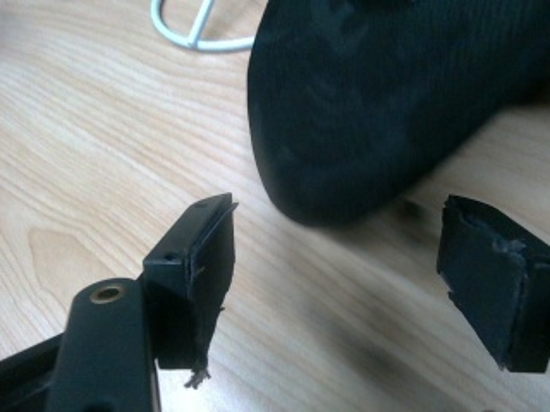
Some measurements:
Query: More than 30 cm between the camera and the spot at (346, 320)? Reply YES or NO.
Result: NO
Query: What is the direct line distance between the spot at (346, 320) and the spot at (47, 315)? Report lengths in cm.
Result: 12.0 cm
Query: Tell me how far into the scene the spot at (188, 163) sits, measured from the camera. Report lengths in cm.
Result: 18.2 cm
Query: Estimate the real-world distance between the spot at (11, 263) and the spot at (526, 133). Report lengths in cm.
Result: 23.1 cm
